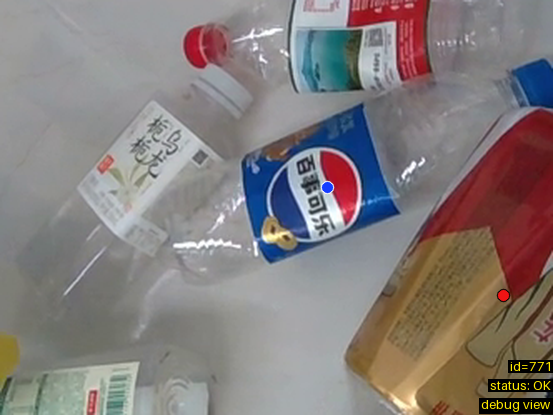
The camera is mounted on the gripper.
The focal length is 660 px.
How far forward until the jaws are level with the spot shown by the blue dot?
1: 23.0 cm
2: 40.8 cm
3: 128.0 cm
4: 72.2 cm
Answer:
1
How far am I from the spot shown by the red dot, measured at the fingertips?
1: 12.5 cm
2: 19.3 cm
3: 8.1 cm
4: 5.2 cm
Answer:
2
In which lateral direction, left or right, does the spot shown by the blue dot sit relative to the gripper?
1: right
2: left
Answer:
1
